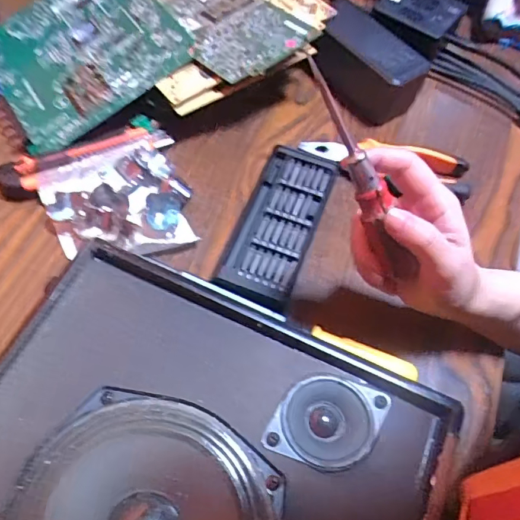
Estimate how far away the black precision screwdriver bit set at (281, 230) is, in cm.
39.4
